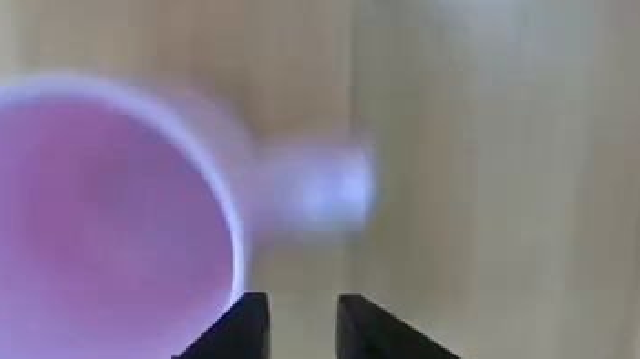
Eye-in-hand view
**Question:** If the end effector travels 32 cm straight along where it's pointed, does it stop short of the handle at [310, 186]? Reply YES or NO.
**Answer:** NO

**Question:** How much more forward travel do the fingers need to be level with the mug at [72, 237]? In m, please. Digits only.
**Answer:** 0.140

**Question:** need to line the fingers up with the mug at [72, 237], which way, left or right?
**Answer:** left

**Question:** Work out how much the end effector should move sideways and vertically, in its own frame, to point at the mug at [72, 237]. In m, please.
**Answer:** left: 0.087, then down: 0.041

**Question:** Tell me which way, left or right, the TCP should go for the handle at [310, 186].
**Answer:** right

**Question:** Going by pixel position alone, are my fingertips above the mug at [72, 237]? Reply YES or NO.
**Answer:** NO

